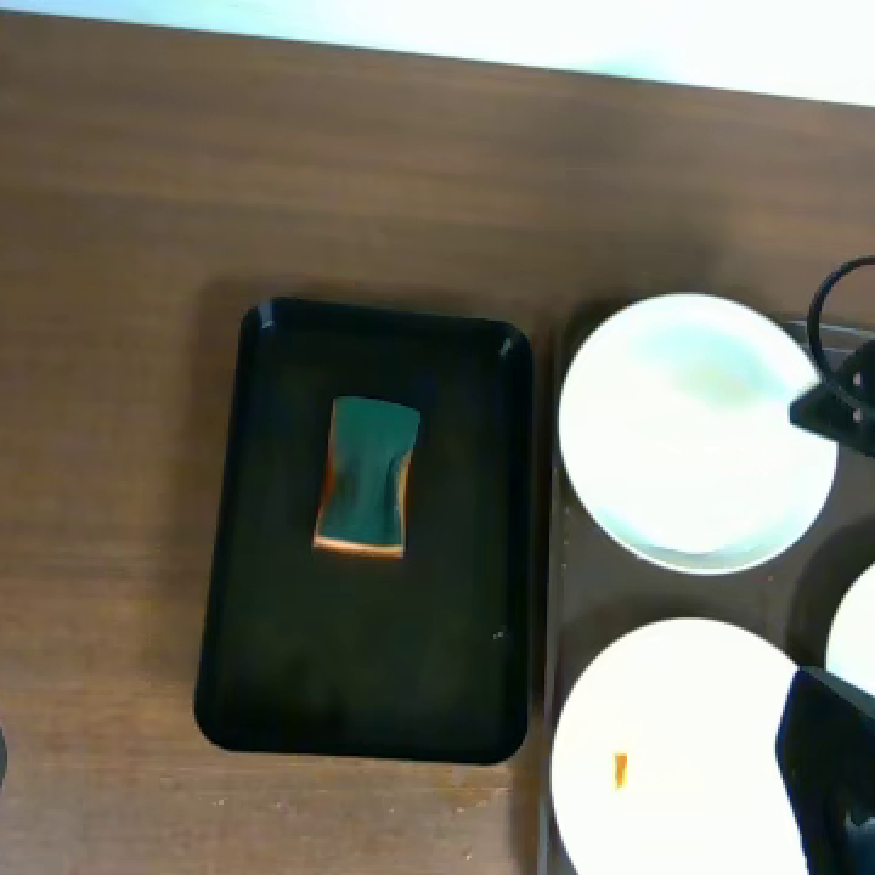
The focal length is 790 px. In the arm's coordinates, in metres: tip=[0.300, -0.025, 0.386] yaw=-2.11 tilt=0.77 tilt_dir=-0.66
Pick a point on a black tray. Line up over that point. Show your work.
Black tray: at (363, 659)
Going straight down, the gripper lands at: (312, 696)
Offset right in the image ≈ 0.030 m
Offset up in the image ≈ 0.022 m
Image right, in the arm's axes = (cos(yaw), sin(yaw)) = (cos(-2.11), sin(-2.11)) = (-0.513, -0.858)
Image up, in the arm's axes = (-sin(yaw), cos(yaw)) = (0.858, -0.513)
Move = offset right × image right + offset up × image up = 0.030 × (-0.513, -0.858) + 0.022 × (0.858, -0.513) = (0.003, -0.037) m
Target = tip + move = (0.300, -0.025) + (0.003, -0.037) = (0.303, -0.062) m
Length of the move = √(0.003² + (-0.037)²) = 0.037 m
Lined up before the move (within 0.02 m)? 0.037 ≥ 0.02, so no
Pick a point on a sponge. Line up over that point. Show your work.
Sponge: at (375, 426)
Going straight down, the gripper lands at: (312, 696)
Offset right in the image ≈ 0.032 m
Offset up in the image ≈ 0.164 m
Image right, in the arm's axes = (cos(yaw), sin(yaw)) = (cos(-2.11), sin(-2.11)) = (-0.513, -0.858)
Image up, in the arm's axes = (-sin(yaw), cos(yaw)) = (0.858, -0.513)
Move = offset right × image right + offset up × image up = 0.032 × (-0.513, -0.858) + 0.164 × (0.858, -0.513) = (0.124, -0.112) m
Target = tip + move = (0.300, -0.025) + (0.124, -0.112) = (0.424, -0.137) m
Length of the move = √(0.124² + (-0.112)²) = 0.167 m
Lined up before the move (within 0.02 m)? 0.167 ≥ 0.02, so no
